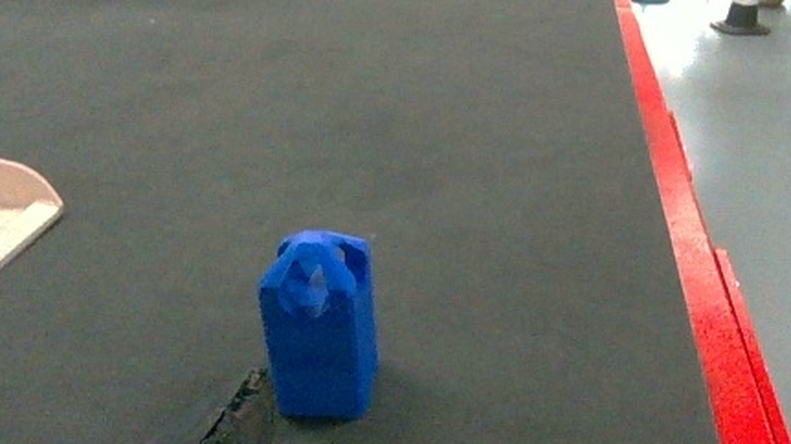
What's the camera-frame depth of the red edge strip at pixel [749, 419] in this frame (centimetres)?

approx. 39.2 cm

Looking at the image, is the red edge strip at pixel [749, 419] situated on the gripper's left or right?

right

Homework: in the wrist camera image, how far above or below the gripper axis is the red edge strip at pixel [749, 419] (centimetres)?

22.5 cm down

